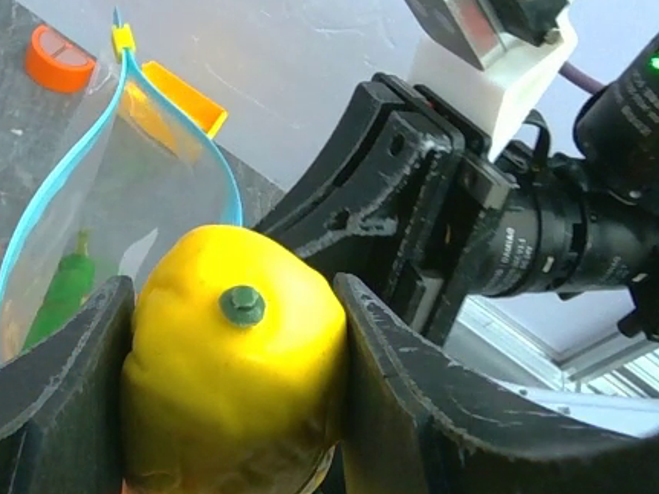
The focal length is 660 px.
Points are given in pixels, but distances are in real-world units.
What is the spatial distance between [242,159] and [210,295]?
651 mm

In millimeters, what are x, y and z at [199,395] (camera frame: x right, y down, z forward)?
(-22, 24, 109)

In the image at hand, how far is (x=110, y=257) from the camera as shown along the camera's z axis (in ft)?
0.930

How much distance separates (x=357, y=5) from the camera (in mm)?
610

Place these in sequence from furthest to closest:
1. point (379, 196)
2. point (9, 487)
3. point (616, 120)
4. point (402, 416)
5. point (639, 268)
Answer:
point (639, 268)
point (616, 120)
point (379, 196)
point (402, 416)
point (9, 487)

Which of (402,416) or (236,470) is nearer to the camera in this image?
(402,416)

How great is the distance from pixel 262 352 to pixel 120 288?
0.120 feet

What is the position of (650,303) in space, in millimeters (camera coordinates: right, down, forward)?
(137, 24, 306)

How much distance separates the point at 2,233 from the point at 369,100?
36.8cm

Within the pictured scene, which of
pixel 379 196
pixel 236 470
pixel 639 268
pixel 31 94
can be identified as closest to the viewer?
pixel 236 470

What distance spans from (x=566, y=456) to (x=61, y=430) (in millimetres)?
57

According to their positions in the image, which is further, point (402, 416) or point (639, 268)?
point (639, 268)

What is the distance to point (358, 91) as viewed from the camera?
0.806 feet

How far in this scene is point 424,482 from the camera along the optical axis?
0.251 ft

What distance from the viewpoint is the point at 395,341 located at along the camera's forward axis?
10.7 cm

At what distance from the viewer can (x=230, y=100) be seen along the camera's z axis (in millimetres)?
706

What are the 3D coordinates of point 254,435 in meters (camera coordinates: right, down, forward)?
(-0.013, 0.031, 0.111)

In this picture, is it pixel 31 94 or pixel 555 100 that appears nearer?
pixel 31 94

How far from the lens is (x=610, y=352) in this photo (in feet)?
2.590

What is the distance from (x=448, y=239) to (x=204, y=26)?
501 mm

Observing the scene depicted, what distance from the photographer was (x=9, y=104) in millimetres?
556

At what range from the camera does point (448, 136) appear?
0.222 metres
